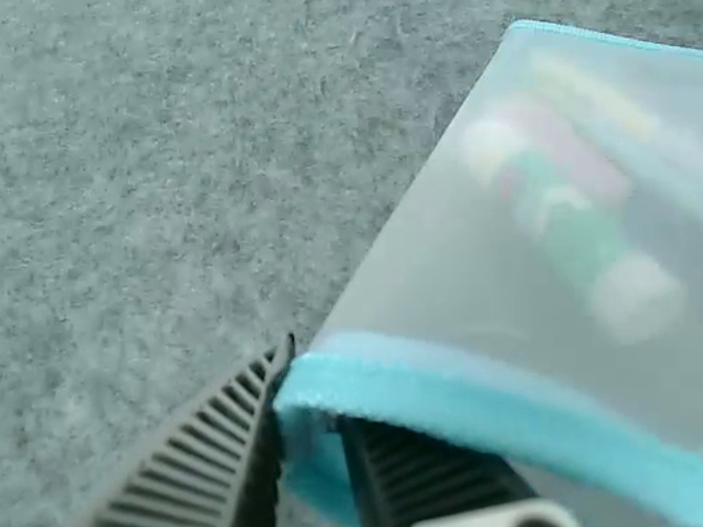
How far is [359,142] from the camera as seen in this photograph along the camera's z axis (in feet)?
0.731

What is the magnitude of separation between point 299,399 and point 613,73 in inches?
6.57

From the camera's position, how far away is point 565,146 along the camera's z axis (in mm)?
186

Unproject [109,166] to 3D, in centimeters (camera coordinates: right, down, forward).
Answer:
(-9.0, -3.6, 22.4)

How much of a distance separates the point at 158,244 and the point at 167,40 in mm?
96

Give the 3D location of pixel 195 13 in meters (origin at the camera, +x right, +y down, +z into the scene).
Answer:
(-0.067, -0.106, 0.257)

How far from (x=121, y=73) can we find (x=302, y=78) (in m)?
0.074

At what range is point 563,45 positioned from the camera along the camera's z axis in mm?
208

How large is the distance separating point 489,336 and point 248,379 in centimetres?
8.3

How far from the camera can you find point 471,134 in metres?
0.191

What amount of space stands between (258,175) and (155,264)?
1.90 inches

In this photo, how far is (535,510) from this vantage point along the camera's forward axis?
0.068 m

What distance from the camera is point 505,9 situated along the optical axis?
9.86 inches

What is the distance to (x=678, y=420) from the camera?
0.494 ft

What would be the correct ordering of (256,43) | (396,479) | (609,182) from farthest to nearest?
1. (256,43)
2. (609,182)
3. (396,479)

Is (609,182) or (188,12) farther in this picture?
(188,12)

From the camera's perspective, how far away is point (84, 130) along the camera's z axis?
0.762 feet

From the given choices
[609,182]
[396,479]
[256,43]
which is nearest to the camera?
[396,479]

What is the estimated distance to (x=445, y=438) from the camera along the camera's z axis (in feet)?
0.273

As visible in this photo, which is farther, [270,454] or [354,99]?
[354,99]

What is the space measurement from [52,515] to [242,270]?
9.0 cm

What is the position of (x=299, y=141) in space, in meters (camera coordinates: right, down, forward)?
(-0.019, -0.046, 0.225)
